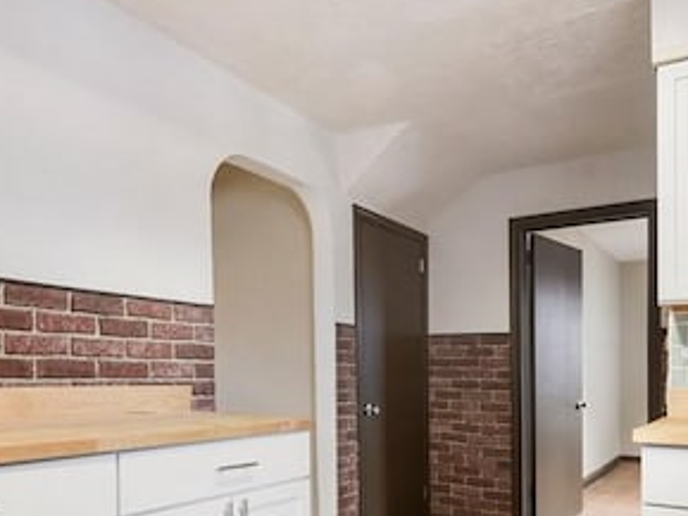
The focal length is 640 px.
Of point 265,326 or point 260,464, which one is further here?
point 265,326

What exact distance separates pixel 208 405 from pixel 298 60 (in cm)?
148

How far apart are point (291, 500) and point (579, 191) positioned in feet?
9.14

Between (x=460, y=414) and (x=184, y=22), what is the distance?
2.81 metres

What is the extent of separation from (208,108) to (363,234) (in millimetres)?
1273

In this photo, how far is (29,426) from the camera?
1770 mm

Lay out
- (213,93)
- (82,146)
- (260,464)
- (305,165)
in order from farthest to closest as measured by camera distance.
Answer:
(305,165)
(213,93)
(82,146)
(260,464)

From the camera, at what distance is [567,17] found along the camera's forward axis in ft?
8.07

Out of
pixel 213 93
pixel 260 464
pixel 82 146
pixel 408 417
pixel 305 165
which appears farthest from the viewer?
pixel 408 417

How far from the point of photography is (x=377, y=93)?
315 cm

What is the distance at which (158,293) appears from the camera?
8.15 ft

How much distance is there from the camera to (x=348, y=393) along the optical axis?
3539 millimetres

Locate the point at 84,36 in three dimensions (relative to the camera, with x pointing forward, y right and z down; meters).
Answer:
(2.34, -0.85, -0.71)

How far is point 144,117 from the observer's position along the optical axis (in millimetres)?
2512

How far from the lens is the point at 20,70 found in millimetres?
2139

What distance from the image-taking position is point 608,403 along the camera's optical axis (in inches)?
255

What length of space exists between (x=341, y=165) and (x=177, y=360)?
1.56 m

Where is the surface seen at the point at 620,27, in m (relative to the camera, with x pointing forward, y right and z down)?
(2.53, 1.06, -0.86)

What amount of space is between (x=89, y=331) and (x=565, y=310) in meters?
3.31

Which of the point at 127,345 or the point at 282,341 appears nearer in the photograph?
the point at 127,345

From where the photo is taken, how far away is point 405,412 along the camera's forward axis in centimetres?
404

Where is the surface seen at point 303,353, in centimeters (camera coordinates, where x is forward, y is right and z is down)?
(352, -22, 54)

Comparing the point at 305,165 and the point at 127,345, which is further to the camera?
the point at 305,165
